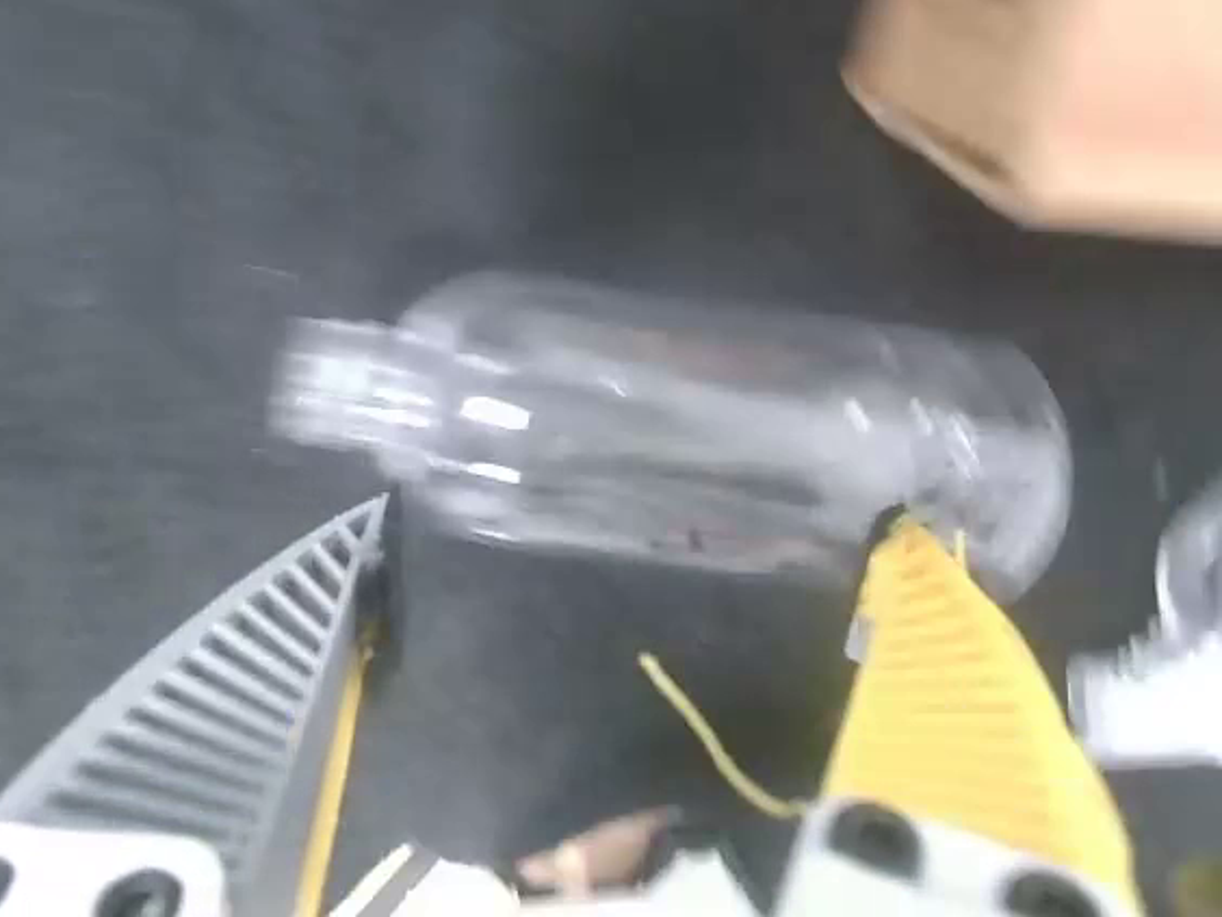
Q: How far does the camera sit from the bottle near (555, 412) in mm? Just the number.
A: 176
